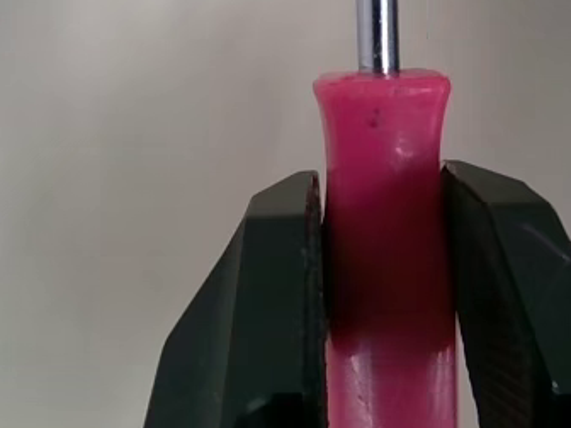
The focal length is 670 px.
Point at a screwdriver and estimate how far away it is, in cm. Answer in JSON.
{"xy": [391, 359], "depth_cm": 9.0}
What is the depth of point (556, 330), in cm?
6.2
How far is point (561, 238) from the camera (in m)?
0.072
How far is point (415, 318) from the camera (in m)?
0.090
